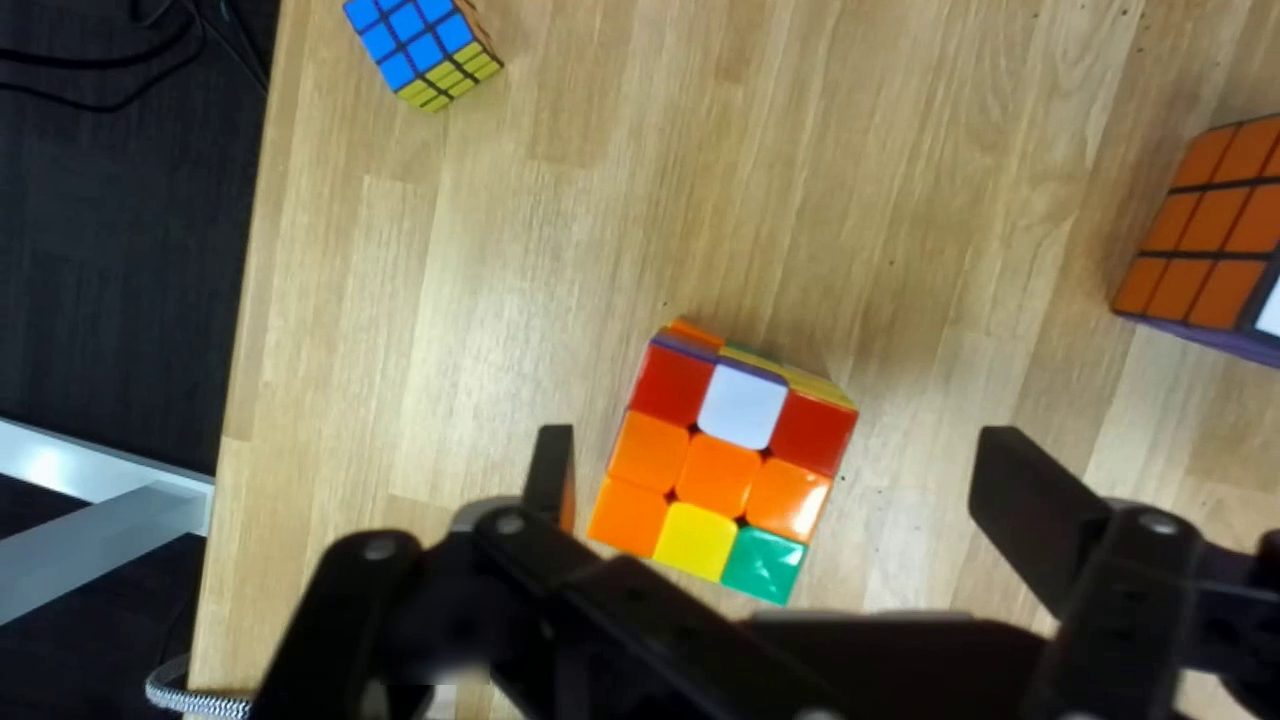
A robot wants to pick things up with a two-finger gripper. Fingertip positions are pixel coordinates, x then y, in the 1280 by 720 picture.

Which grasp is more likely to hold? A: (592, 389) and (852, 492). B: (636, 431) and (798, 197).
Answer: A

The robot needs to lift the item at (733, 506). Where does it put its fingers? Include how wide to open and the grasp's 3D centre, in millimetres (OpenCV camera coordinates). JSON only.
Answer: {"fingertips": [[593, 399], [849, 487]], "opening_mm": 73, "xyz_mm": [22, 22, 199]}

